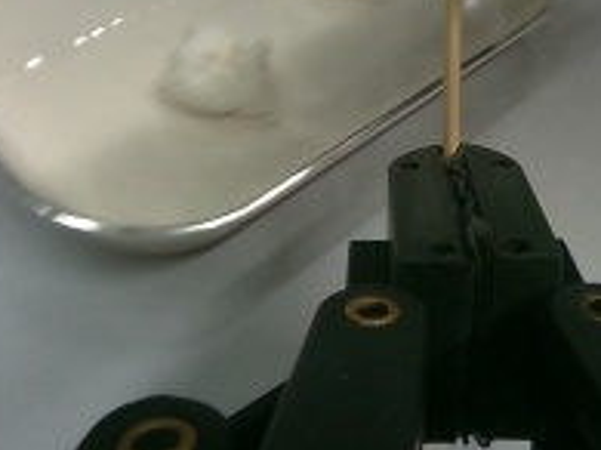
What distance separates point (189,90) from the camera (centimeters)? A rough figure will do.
~15 cm

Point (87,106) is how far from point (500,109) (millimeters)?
~99 mm

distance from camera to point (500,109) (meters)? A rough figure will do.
~0.17 m

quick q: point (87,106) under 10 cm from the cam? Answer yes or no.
no

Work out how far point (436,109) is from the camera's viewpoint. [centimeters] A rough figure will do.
~16 cm

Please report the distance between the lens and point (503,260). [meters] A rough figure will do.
~0.07 m

